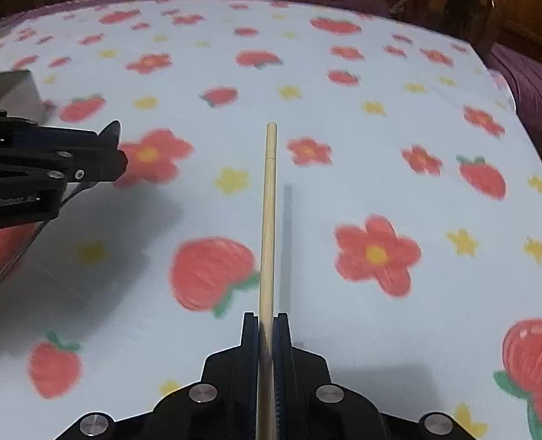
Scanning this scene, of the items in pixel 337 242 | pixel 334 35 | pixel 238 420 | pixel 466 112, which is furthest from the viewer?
pixel 334 35

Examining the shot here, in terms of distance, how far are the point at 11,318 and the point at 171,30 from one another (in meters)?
0.44

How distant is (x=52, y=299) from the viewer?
0.17m

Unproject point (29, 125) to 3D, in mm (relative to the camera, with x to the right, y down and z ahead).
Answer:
(-136, -56, 158)

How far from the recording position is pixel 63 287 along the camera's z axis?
0.18 m

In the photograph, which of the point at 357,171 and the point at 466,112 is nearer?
the point at 357,171

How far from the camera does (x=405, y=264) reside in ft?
0.66

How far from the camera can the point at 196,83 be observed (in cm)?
33.2

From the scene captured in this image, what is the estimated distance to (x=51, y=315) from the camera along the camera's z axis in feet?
0.55

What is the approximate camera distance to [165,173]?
0.24 m

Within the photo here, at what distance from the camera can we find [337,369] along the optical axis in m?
0.16

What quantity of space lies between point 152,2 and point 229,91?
0.45m

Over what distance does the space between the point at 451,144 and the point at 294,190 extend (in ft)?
0.55

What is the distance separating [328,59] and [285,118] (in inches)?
5.90

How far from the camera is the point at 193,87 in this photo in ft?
1.07

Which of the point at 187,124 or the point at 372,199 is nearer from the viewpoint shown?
the point at 372,199

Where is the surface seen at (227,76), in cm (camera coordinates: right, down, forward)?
(-4.4, -15.2, 34.3)

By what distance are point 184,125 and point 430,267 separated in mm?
220

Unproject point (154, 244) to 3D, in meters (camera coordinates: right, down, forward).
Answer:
(-0.071, 0.014, 0.203)

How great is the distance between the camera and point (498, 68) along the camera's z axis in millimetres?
655

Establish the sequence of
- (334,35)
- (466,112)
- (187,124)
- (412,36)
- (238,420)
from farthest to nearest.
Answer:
(412,36) > (334,35) > (466,112) > (187,124) > (238,420)

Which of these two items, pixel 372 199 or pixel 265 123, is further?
pixel 265 123

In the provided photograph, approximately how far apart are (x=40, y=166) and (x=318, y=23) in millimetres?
486
